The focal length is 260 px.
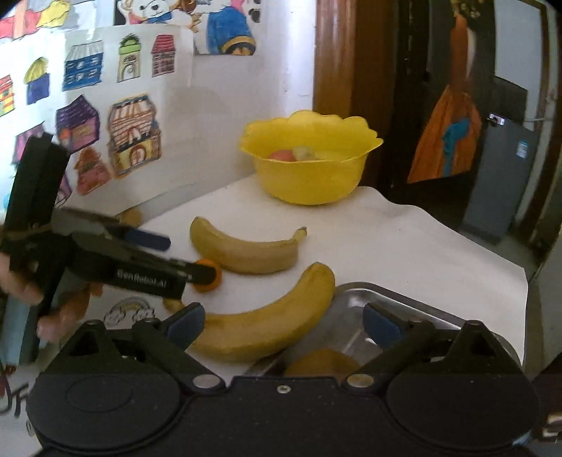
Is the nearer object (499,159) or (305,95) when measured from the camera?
(305,95)

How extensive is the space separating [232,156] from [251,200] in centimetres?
10.4

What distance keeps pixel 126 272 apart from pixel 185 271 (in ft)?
0.168

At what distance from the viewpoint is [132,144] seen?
0.292 metres

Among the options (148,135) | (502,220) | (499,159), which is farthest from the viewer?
(502,220)

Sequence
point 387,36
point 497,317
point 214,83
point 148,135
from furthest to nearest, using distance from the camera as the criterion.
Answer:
point 387,36, point 214,83, point 148,135, point 497,317

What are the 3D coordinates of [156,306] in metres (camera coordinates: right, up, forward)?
(-0.126, -0.063, 0.234)

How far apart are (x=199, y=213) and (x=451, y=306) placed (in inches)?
14.00

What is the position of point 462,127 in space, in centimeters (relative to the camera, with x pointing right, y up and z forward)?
(67.7, 43.7, 75.8)

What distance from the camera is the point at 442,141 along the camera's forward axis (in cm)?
72.6

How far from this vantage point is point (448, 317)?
0.658 ft

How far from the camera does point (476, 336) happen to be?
0.067 m

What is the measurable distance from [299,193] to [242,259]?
147 millimetres

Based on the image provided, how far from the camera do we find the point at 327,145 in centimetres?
45.2

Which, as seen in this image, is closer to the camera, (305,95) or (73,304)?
(73,304)

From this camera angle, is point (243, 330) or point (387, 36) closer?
point (243, 330)

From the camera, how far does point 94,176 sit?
26.2cm

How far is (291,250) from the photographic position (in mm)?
279

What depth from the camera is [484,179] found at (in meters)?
1.225

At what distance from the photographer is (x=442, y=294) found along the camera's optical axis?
253mm

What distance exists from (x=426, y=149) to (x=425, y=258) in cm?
56.9

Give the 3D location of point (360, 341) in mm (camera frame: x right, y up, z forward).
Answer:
(66, -85, 208)

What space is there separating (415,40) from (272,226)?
0.614m
